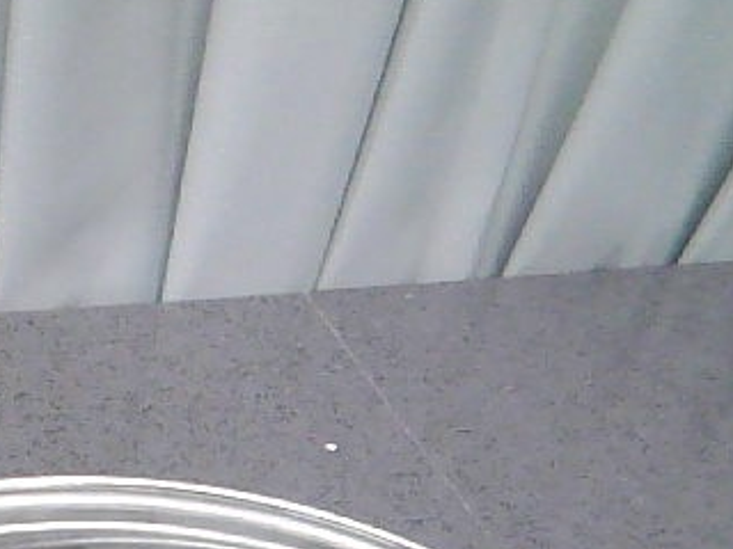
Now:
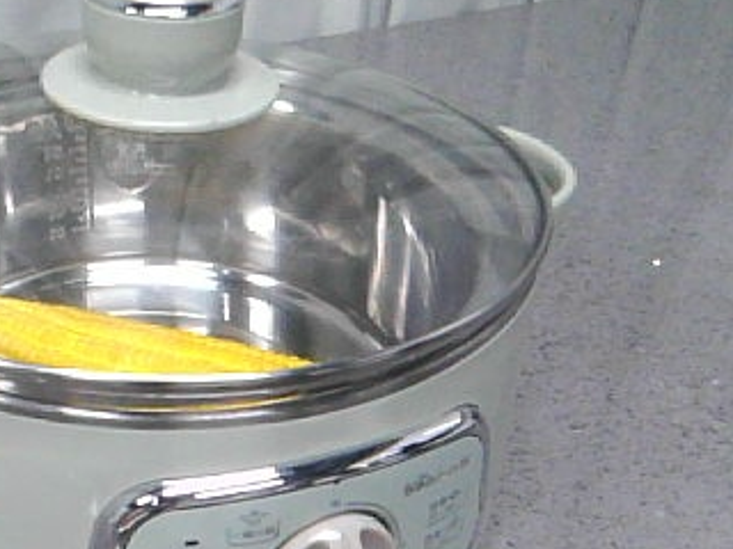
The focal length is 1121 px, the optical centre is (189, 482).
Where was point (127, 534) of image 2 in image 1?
out of view
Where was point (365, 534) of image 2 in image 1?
out of view
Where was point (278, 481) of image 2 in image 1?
out of view
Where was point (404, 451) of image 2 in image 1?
out of view
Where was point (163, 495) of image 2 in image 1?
out of view
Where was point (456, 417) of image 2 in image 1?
out of view
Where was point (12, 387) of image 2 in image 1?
out of view
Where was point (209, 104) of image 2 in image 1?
out of view
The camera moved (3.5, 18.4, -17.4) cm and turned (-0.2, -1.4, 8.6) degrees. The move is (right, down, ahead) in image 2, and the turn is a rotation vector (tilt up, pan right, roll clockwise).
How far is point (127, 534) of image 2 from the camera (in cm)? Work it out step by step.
Same point in image 1: out of view, so can't triangulate
Estimated depth ≈ 28.1 cm
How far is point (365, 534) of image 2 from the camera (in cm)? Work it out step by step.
Same point in image 1: out of view, so can't triangulate
Estimated depth ≈ 29.4 cm
